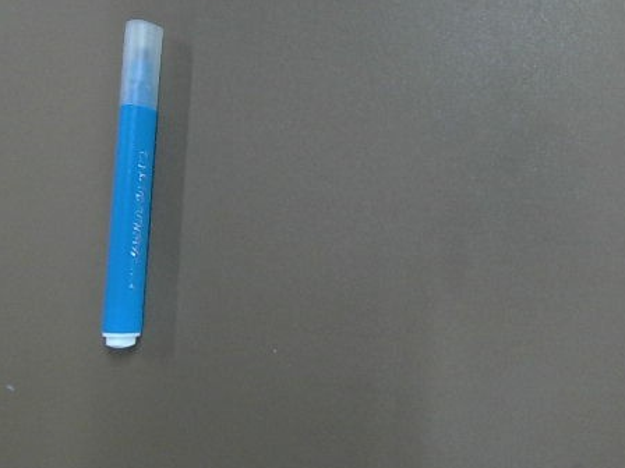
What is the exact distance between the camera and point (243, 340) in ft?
0.88

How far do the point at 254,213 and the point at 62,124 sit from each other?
92mm

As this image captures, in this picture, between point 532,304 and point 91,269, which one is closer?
point 532,304

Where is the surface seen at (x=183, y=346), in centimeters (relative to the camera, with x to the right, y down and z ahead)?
(-5.3, 4.6, 27.1)

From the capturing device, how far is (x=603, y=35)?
25.8 centimetres

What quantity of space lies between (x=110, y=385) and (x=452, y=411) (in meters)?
0.14

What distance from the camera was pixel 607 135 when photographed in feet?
0.84

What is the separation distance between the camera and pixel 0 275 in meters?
0.28

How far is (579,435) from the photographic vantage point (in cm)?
24.9

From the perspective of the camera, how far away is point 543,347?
0.830ft

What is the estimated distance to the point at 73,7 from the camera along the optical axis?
286 mm

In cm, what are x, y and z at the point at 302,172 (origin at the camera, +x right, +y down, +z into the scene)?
(-0.4, -2.6, 27.0)

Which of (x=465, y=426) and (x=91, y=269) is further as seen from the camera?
(x=91, y=269)

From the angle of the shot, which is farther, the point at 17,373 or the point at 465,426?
the point at 17,373

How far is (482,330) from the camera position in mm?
256

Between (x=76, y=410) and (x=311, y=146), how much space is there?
0.15 metres

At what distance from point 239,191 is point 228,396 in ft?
0.28

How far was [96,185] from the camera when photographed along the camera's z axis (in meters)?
0.28

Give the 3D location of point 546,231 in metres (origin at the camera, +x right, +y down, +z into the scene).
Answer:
(0.095, -0.001, 0.256)

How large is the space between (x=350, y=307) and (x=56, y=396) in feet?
0.42

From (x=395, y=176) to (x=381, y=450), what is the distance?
0.367 feet
